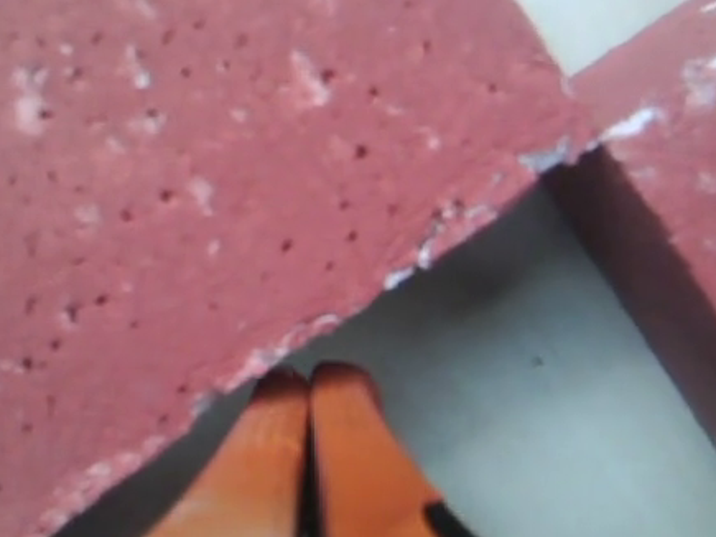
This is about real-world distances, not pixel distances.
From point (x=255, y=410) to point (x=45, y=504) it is 0.03 m.
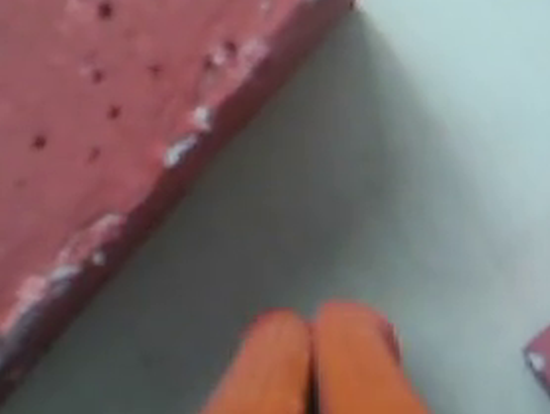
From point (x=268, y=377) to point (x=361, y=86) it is 0.06 m.
